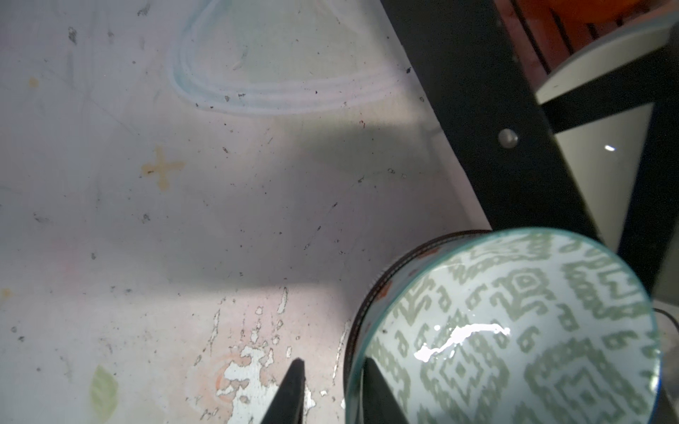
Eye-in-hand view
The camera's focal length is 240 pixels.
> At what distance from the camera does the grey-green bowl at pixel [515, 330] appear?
121mm
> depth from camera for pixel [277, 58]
149mm
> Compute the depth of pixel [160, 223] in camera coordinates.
148mm
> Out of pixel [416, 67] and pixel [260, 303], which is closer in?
Pixel [416, 67]
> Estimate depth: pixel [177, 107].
146mm
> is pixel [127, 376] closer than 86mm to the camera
No
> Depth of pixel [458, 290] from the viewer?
122mm
